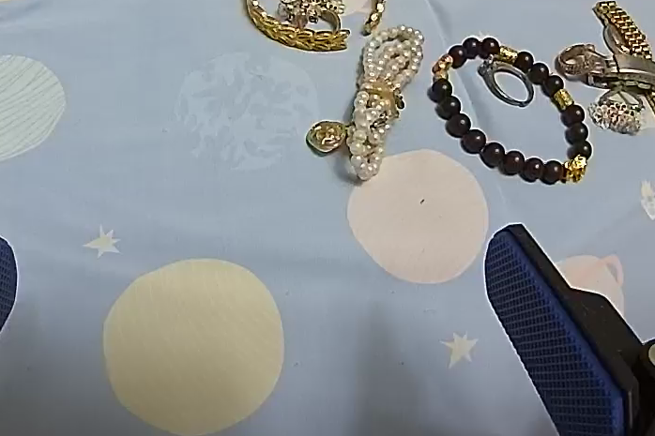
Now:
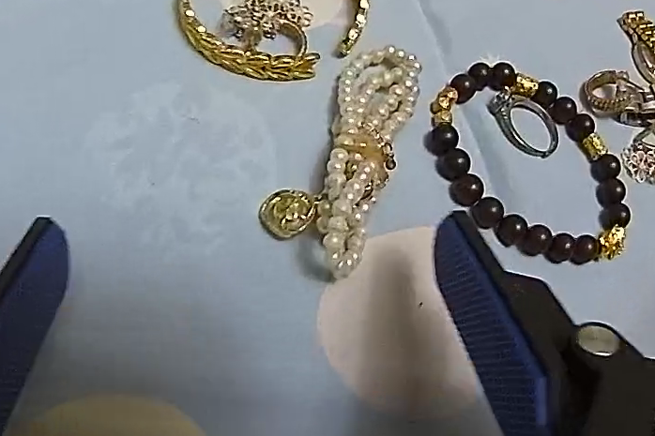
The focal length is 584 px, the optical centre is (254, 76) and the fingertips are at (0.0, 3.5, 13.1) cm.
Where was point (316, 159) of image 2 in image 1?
[347, 102]
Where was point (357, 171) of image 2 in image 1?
[375, 104]
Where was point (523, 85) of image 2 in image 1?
[505, 54]
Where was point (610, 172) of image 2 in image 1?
[575, 118]
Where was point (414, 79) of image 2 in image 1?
[419, 47]
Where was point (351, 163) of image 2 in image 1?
[371, 101]
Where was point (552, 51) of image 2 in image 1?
[532, 30]
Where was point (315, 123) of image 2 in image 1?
[347, 79]
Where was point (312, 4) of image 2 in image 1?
out of view
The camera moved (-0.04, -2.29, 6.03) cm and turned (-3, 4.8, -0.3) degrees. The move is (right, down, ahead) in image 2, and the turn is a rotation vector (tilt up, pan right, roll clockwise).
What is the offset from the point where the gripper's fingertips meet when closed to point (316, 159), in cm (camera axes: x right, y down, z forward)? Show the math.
Match in image 1: (347, 102)
Lens distortion: small
Corrected for the turn = (347, 102) rotated by (3, -4.8, 0.3) degrees = (297, 72)
Parallax in y = 72 - 159 = -87 px
Pixels from centre = 72 - 76 = -4 px
Depth = (focal length * move down - pixels from centre * move ahead) / parallax = (584 * (-2.29) - (-4) * 6.03) / (-87) = (-1337.36 - (-24.12)) / (-87) = -1313.24 / (-87) = 15.1 cm
Right of the camera = (x - centre x) * depth / focal length = (316 - 254) * 15.1 / 584 = 1.6 cm
Down from the camera = (y - centre y) * depth / focal length = (159 - 76) * 15.1 / 584 = 2.1 cm
Offset = (right, down, depth) - fingertips = (1.6, 2.1, 15.1) - (0.0, 3.5, 13.1) = (1.6, -1.4, 2.0) cm
If I closed now, would that point be between the fingertips? no
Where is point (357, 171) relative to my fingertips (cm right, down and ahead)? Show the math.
Match in image 1: (375, 104)
Lens distortion: small
Corrected for the turn = (375, 104) rotated by (3, -4.8, 0.3) degrees = (325, 74)
Parallax in y = 74 - 171 = -97 px
Pixels from centre = 74 - 76 = -2 px
Depth = (focal length * move down - pixels from centre * move ahead) / parallax = (584 * (-2.29) - (-2) * 6.03) / (-97) = (-1337.36 - (-12.06)) / (-97) = -1325.3 / (-97) = 13.7 cm
Right of the camera = (x - centre x) * depth / focal length = (357 - 254) * 13.7 / 584 = 2.4 cm
Down from the camera = (y - centre y) * depth / focal length = (171 - 76) * 13.7 / 584 = 2.2 cm
Offset = (right, down, depth) - fingertips = (2.4, 2.2, 13.7) - (0.0, 3.5, 13.1) = (2.4, -1.3, 0.6) cm
If I closed now, would that point be between the fingertips? maybe
